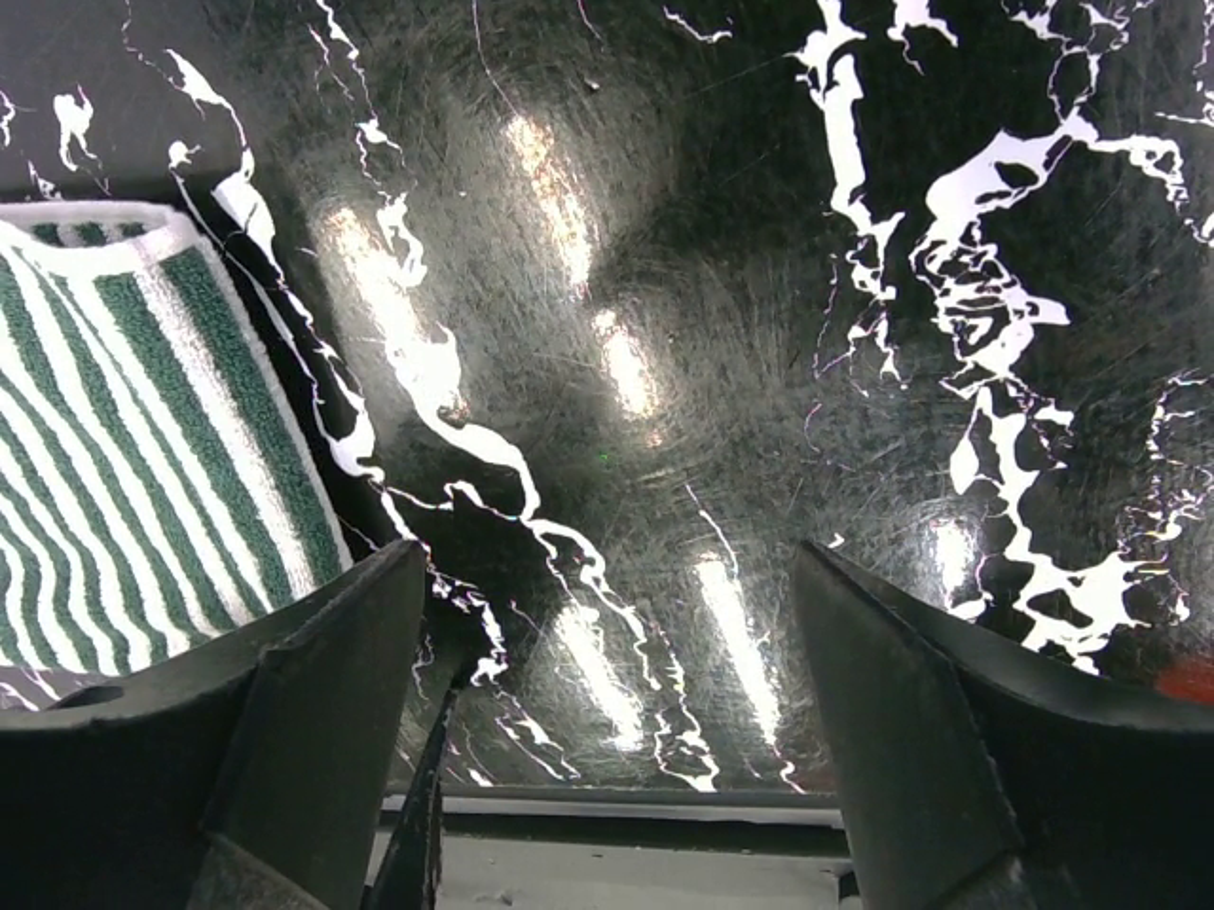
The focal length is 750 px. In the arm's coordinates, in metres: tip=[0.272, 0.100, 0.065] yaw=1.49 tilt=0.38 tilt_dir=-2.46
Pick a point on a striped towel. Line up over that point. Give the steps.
Striped towel: at (165, 512)
Going straight down, the gripper lands at: (666, 418)
Gap right in the picture ~ -0.161 m
Gap up in the picture ~ -0.048 m
Picture right, in the arm's axes = (cos(yaw), sin(yaw)) = (cos(1.49), sin(1.49)) = (0.081, 0.997)
Picture up, in the arm's axes = (-sin(yaw), cos(yaw)) = (-0.997, 0.081)
Move = gap right * picture right + gap up * picture up = -0.161 * (0.081, 0.997) + (-0.048) * (-0.997, 0.081) = (0.035, -0.164) m
Goal = tip + move = (0.272, 0.100) + (0.035, -0.164) = (0.307, -0.064) m
Distance to move = sqrt(0.035**2 + (-0.164)**2) = 0.168 m
Lined up before moving (within 0.02 m)? 0.168 >= 0.02, so no
